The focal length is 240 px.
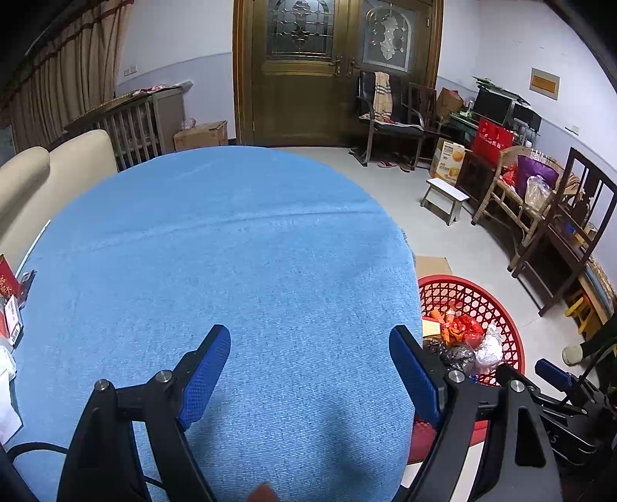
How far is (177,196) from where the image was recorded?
1.256 ft

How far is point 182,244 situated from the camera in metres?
0.291

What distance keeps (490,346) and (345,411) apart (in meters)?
0.270

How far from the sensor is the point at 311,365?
0.189 meters

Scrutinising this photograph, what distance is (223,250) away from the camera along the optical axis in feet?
0.934

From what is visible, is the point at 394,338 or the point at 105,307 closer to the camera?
the point at 394,338

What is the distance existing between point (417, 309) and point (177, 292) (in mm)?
263

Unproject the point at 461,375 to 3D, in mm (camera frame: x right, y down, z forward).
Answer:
(57, 41, 66)

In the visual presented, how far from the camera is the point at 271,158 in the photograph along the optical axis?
51.2 cm

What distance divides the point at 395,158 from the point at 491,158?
1186 millimetres

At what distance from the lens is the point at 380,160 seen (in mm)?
2213

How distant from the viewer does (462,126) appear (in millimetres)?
1733

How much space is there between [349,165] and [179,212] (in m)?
2.024

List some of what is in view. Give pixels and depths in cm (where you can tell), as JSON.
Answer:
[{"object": "bench", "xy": [448, 190], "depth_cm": 139.8}, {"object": "red carton", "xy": [5, 278]}, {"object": "red basket", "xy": [501, 309], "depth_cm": 29.2}]

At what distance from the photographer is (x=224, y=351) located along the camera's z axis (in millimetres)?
102

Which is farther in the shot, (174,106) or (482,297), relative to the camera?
(174,106)

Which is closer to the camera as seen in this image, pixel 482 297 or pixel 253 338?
pixel 253 338

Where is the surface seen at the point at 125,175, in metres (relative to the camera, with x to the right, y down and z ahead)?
(-0.516, -0.254, 0.494)
